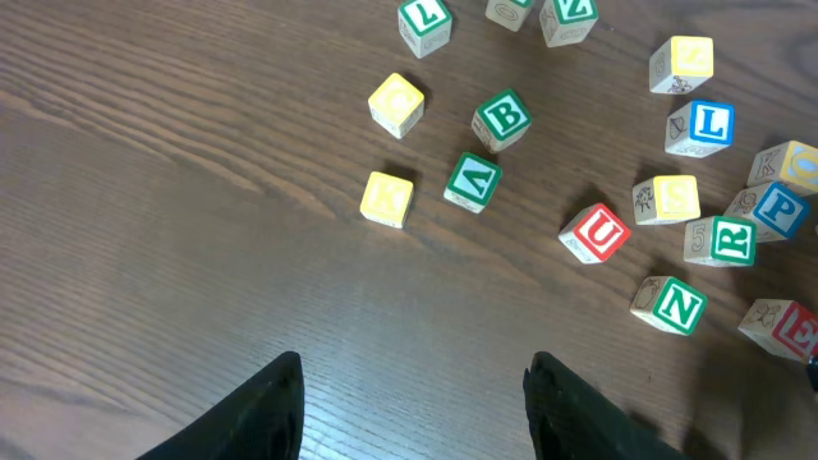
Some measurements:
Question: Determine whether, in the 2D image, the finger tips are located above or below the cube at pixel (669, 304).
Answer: below

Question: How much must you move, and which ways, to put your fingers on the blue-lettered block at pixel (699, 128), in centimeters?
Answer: 20 centimeters right, 1 centimeter up, 22 centimeters forward

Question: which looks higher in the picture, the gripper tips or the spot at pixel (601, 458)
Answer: the gripper tips

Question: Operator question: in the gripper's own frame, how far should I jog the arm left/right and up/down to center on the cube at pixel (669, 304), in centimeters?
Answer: 17 centimeters right, then 9 centimeters down

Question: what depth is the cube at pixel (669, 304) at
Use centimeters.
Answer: 27 centimeters

